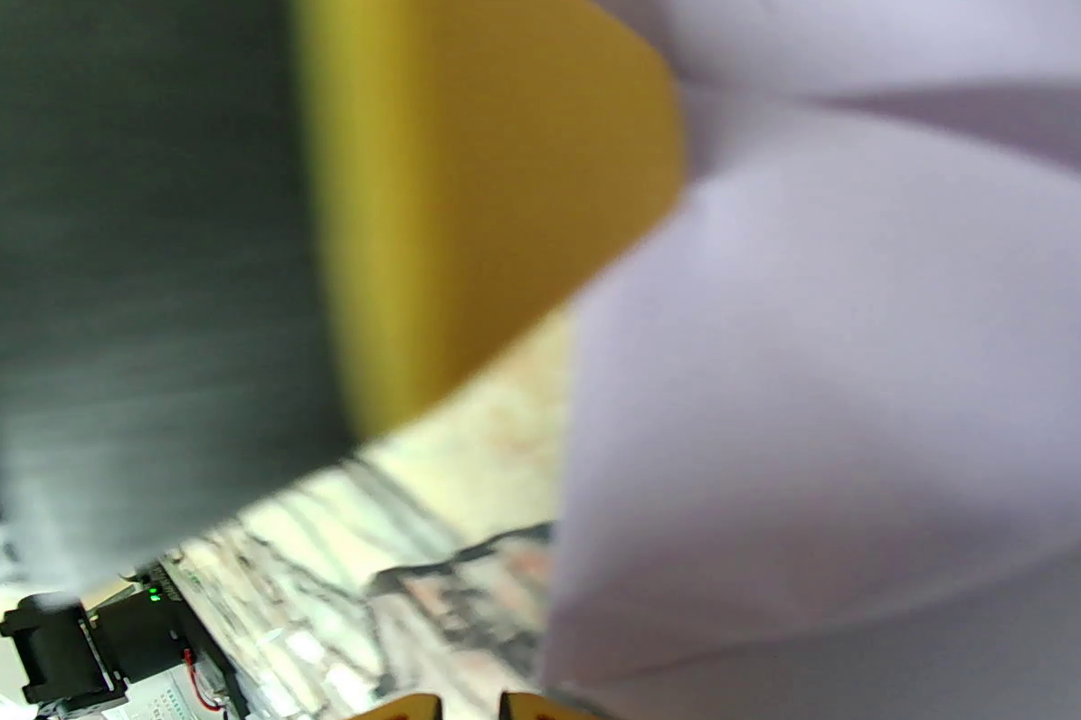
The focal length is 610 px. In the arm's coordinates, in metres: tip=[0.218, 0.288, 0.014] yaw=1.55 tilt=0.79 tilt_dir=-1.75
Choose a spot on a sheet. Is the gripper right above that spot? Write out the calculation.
Sheet: pixel (839, 369)
Spot straight below the gripper: (539, 635)
Error right in the picture ≈ 0.036 m
Error up in the picture ≈ 0.059 m
Picture right, in the arm's axes = (cos(yaw), sin(yaw)) = (cos(1.55), sin(1.55)) = (0.021, 1.000)
Picture up, in the arm's axes = (-sin(yaw), cos(yaw)) = (-1.000, 0.021)
Move = error right * picture right + error up * picture up = 0.036 * (0.021, 1.000) + 0.059 * (-1.000, 0.021) = (-0.058, 0.037) m
Goal = tip + move = (0.218, 0.288) + (-0.058, 0.037) = (0.160, 0.325) m
Length of the move = sqrt((-0.058)^2 + 0.037^2) = 0.069 m
Lined up (within 0.02 m)? 0.069 >= 0.02, so no
